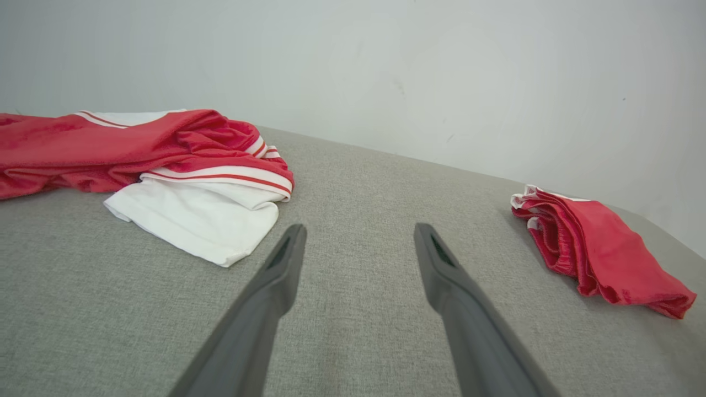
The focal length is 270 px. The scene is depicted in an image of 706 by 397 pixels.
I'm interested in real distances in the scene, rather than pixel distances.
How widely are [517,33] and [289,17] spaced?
1.523 ft

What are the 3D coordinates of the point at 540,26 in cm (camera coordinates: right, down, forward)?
(38.9, -34.1, 54.0)

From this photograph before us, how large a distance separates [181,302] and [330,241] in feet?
0.370

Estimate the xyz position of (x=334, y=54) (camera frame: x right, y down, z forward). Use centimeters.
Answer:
(-3.6, -28.4, 56.3)

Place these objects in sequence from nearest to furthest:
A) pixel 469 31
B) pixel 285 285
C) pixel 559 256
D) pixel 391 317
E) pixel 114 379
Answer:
1. pixel 285 285
2. pixel 114 379
3. pixel 391 317
4. pixel 559 256
5. pixel 469 31

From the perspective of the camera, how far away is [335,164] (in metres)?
0.352

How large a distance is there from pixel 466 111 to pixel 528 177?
0.276 m

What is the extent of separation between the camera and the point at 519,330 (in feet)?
0.678

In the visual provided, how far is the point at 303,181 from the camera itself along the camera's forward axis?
0.987 feet

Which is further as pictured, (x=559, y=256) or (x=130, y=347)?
(x=559, y=256)

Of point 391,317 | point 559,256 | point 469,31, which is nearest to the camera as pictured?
point 391,317

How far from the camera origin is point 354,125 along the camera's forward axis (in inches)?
25.34

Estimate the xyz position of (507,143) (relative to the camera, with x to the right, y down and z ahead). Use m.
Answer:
(0.392, -0.120, 0.678)

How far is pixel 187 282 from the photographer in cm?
17.9

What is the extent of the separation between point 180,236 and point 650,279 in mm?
421

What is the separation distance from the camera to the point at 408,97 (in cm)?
61.4

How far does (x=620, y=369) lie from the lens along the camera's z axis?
20.0cm

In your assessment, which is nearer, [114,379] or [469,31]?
[114,379]

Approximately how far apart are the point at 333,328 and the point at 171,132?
213 millimetres

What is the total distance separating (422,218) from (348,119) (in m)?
0.407

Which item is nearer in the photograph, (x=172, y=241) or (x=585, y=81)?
(x=172, y=241)

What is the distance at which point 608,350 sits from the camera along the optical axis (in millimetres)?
210

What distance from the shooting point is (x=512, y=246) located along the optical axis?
0.286m
